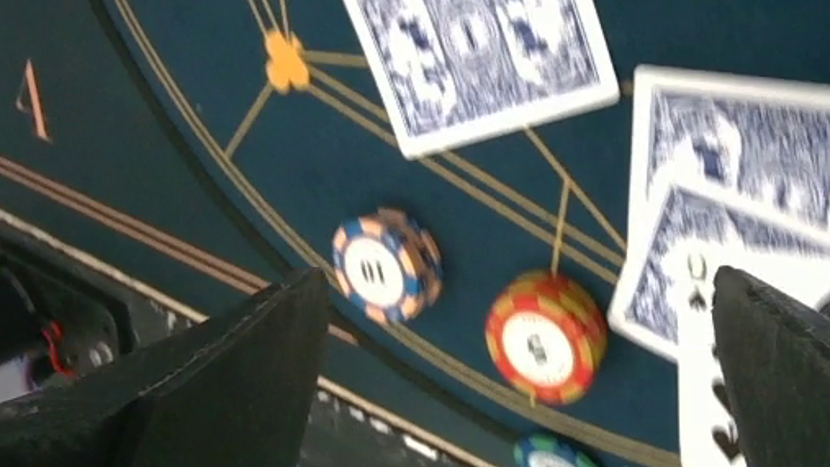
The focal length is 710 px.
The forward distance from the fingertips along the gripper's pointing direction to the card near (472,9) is one hundred thirteen millimetres.
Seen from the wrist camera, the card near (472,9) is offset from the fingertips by thirteen millimetres to the left.
